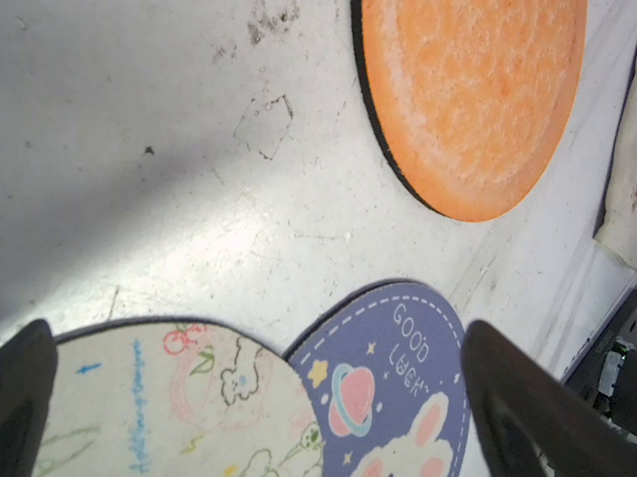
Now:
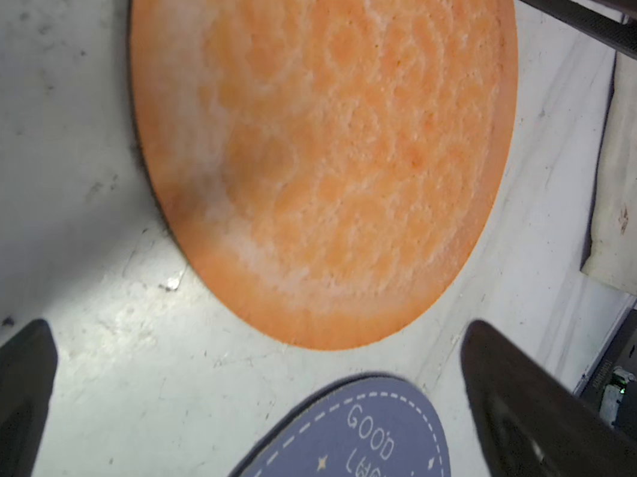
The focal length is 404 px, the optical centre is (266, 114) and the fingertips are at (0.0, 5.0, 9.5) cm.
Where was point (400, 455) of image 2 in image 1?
[432, 362]
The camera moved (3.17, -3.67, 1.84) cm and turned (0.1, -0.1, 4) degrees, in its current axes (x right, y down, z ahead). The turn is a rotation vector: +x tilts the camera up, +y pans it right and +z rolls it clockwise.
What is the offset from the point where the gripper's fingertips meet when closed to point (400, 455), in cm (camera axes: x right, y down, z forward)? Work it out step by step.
Same point in image 1: (432, 362)
Lens distortion: small
With the camera's turn undone = (432, 362) rotated by (-0.1, 0.1, -4) degrees = (450, 351)
Parallax in y = 351 - 455 = -104 px
Pixels from centre = 351 - 114 = 237 px
Depth = (focal length * move down - pixels from centre * move ahead) / parallax = (404 * (-3.67) - 237 * 1.84) / (-104) = (-1482.68 - 436.08) / (-104) = -1918.76 / (-104) = 18.4 cm
Right of the camera ≈ 6.1 cm
Down from the camera ≈ 14.6 cm
From the fingertips = (right, down, depth) - fingertips = (6.1, 14.6, 18.4) - (0.0, 5.0, 9.5) = (6.1, 9.6, 8.9) cm
Would closing now pinch that exact spot? no
